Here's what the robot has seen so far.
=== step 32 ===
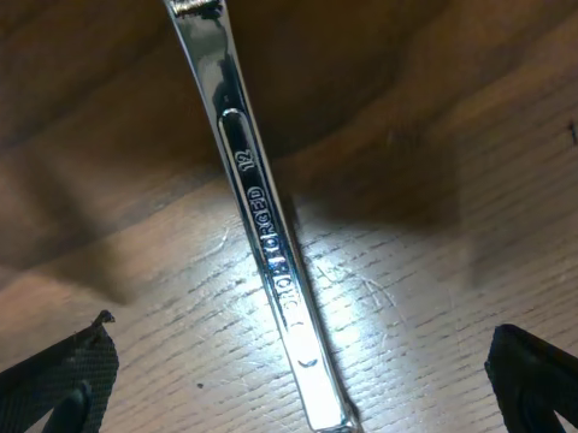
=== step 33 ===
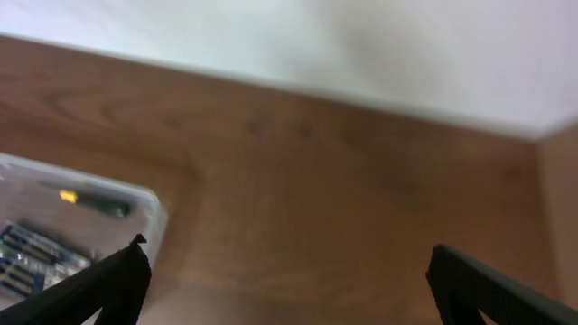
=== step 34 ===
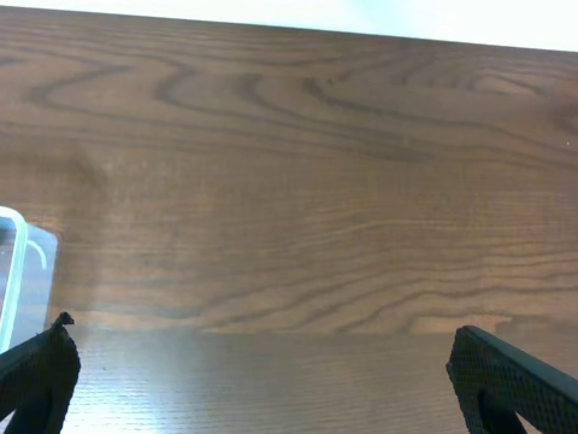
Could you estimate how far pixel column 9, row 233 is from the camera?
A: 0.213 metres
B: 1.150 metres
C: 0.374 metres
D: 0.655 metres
C: 0.374 metres
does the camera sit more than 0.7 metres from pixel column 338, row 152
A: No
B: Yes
A: No
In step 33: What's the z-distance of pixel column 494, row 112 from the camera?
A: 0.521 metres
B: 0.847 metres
A: 0.521 metres
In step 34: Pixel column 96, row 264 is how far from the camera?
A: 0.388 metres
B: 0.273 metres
A: 0.388 metres
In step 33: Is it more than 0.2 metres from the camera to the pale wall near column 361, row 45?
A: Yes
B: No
A: Yes
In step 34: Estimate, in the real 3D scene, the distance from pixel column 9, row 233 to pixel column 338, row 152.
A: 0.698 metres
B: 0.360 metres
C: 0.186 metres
B: 0.360 metres
